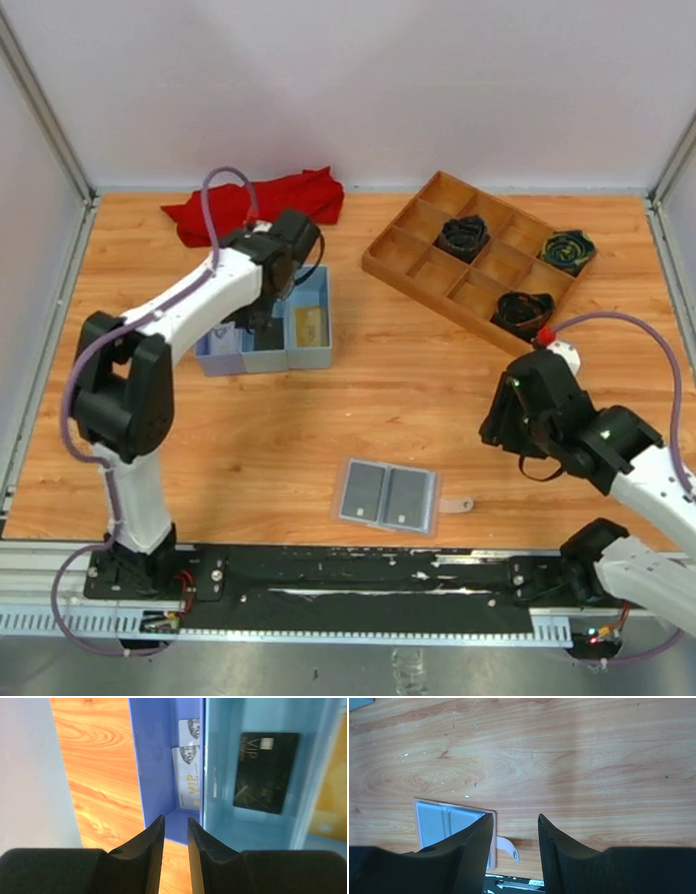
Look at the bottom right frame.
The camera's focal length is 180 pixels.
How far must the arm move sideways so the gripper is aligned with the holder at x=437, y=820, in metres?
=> 0.133 metres left
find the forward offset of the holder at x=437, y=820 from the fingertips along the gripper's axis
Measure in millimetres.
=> 73 millimetres
